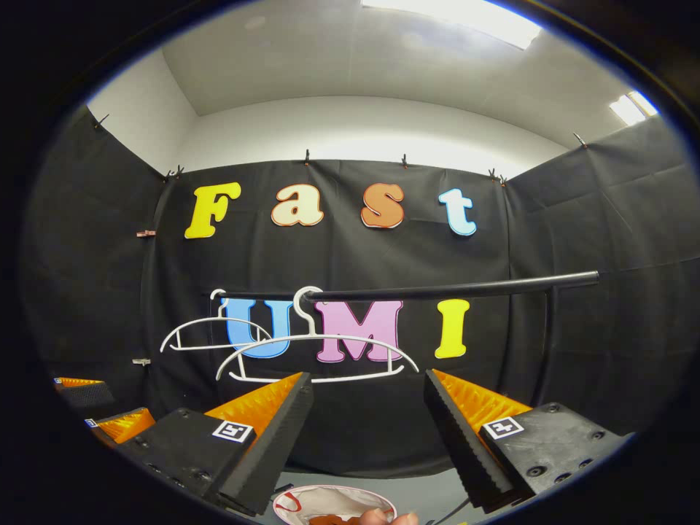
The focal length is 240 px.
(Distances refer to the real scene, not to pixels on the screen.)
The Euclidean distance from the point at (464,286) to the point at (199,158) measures one thousand five hundred seventy-six millimetres.
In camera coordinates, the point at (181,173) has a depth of nine hundred ninety-five millimetres.
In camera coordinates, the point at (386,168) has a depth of one thousand ninety-seven millimetres.
